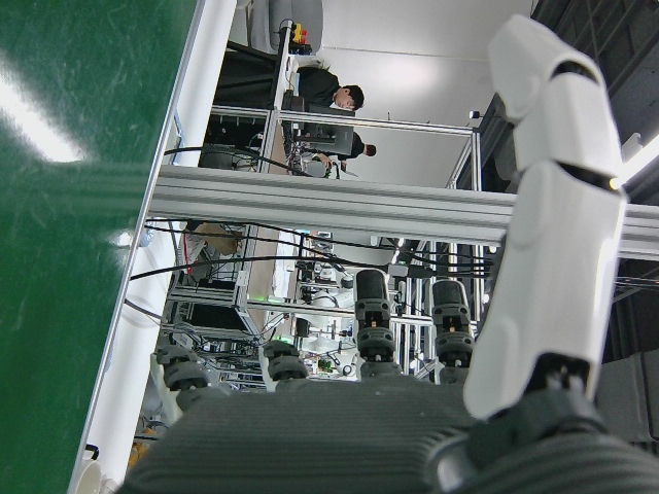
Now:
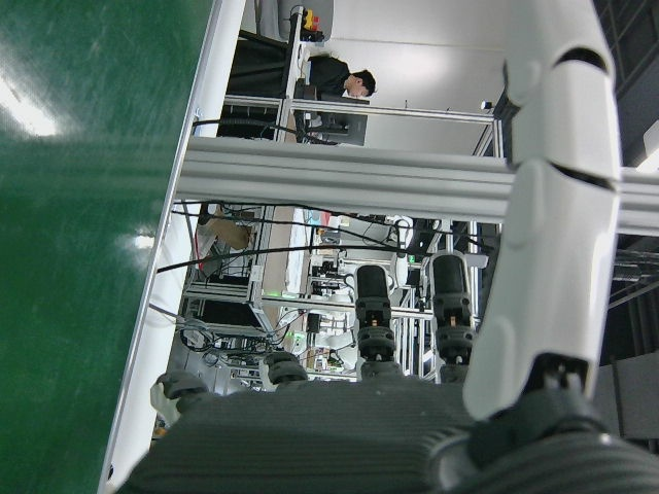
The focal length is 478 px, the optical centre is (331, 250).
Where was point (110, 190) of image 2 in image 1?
[92, 222]
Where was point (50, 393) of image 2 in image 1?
[49, 361]
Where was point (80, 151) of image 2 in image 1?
[71, 199]
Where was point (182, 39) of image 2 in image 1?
[151, 102]
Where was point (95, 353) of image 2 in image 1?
[80, 336]
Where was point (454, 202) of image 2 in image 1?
[383, 221]
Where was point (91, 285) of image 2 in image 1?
[77, 288]
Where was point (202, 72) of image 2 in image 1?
[169, 121]
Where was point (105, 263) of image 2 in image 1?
[88, 273]
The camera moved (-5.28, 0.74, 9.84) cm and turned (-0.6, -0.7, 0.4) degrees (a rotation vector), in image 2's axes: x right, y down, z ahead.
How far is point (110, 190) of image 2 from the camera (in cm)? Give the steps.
Same point in image 1: (92, 222)
Lens distortion: small
Without the rotation = (92, 222) rotated by (0.6, 0.7, -0.4) degrees = (99, 219)
Shift in y = 219 − 190 = 29 px
Pixels from centre = 219 − 250 = -31 px
Depth = (focal length × move down − pixels from centre × move ahead) / shift = (478 × 0.74 − (-31) × 9.84) / 29 = (353.72 − (-305.04)) / 29 = 658.76 / 29 = 22.7 cm
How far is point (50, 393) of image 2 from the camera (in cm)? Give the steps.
Same point in image 1: (49, 361)
Lens distortion: small
Without the rotation = (49, 361) rotated by (0.6, 0.7, -0.4) degrees = (58, 357)
Shift in y = 357 − 393 = -36 px
Pixels from centre = 357 − 250 = 107 px
Depth = (focal length × move down − pixels from centre × move ahead) / shift = (478 × 0.74 − 107 × 9.84) / (-36) = (353.72 − 1052.88) / (-36) = -699.16 / (-36) = 19.4 cm
